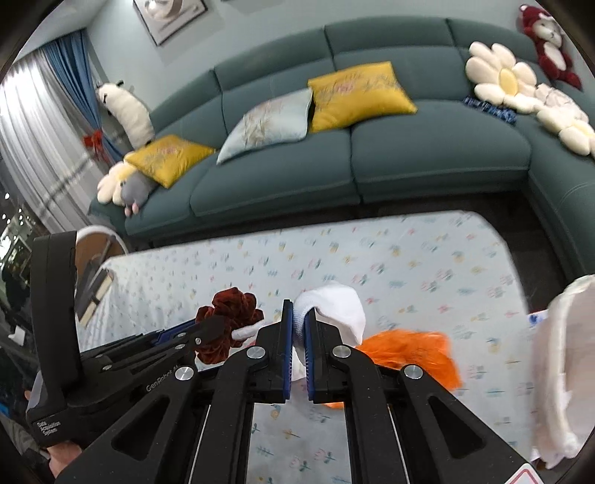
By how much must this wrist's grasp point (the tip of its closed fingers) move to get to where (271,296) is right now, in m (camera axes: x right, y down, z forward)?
(-0.042, 0.034, 0.217)

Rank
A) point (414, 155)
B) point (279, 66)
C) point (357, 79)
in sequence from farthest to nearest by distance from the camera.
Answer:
1. point (279, 66)
2. point (357, 79)
3. point (414, 155)

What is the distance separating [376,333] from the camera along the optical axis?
0.828 ft

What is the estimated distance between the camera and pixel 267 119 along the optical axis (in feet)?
2.743

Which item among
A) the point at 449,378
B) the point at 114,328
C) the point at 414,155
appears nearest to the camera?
the point at 449,378

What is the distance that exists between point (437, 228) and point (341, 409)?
0.291m

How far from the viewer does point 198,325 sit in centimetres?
15.3

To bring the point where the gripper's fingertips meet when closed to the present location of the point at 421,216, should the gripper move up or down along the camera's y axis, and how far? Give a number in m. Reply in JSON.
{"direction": "up", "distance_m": 0.093}

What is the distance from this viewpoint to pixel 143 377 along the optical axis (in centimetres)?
7.6

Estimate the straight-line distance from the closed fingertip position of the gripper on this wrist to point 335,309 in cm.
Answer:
2.1

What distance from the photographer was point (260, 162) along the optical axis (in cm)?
81.5

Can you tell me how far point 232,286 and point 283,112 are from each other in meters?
0.768

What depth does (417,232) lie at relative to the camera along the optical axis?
327 millimetres

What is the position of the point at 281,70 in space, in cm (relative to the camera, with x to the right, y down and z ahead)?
(-9.7, -99.7, 99.4)

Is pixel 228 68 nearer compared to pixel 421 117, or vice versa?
pixel 421 117

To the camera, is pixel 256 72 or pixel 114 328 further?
pixel 256 72

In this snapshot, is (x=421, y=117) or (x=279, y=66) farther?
(x=279, y=66)

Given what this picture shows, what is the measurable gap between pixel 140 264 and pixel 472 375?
0.777 metres

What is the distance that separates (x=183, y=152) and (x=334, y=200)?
944mm

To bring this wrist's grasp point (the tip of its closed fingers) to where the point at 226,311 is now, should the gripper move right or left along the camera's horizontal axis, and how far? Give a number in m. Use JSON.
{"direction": "left", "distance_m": 0.064}

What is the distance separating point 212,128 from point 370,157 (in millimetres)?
1051

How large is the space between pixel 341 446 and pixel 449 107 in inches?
42.23

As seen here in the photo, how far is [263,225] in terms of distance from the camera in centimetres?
94.5

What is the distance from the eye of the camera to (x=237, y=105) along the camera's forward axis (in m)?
1.127

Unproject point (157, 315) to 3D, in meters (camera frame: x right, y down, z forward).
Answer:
(-0.295, 0.134, 0.404)

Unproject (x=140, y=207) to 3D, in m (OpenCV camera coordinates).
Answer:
(-0.901, -0.246, 1.070)

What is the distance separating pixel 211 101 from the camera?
1171 millimetres
